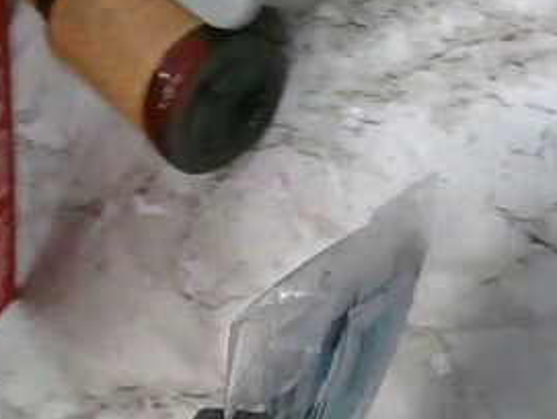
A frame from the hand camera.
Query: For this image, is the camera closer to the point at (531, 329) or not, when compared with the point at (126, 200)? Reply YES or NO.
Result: YES.
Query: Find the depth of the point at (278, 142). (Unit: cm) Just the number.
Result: 25.5
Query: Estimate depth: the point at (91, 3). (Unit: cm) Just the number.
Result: 24.2
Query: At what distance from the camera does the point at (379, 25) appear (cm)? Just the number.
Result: 22.8
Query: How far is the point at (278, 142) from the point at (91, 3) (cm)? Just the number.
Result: 6.8
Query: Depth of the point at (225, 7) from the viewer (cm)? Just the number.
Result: 21.7
